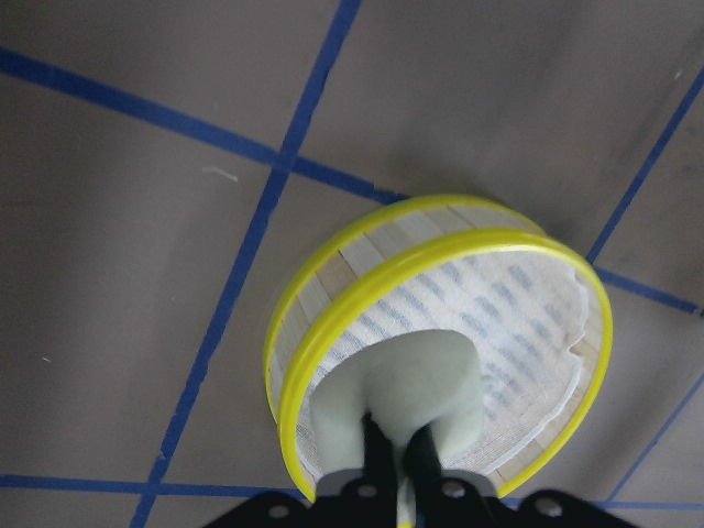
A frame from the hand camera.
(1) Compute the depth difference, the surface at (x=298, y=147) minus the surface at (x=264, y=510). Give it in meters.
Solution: 0.17 m more distance.
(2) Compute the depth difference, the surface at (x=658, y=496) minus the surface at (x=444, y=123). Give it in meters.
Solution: 0.30 m more distance.
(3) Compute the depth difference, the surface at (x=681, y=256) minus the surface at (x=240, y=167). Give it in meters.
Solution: 0.15 m more distance.
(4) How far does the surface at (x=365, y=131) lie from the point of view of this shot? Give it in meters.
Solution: Approximately 0.28 m.
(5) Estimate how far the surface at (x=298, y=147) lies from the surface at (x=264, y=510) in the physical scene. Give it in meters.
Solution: Roughly 0.20 m.
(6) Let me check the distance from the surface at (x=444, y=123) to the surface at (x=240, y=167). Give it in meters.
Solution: roughly 0.12 m
